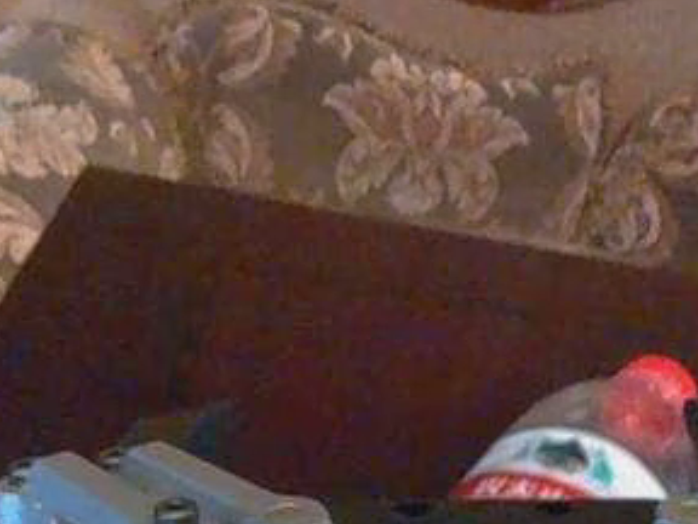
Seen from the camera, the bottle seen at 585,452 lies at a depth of 0.26 m.
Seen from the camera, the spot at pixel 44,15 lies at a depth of 1.34 m.
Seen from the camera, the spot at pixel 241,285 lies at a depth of 0.42 m.
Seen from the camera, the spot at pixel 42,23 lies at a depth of 1.28 m.
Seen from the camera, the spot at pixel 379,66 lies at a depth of 1.38 m.
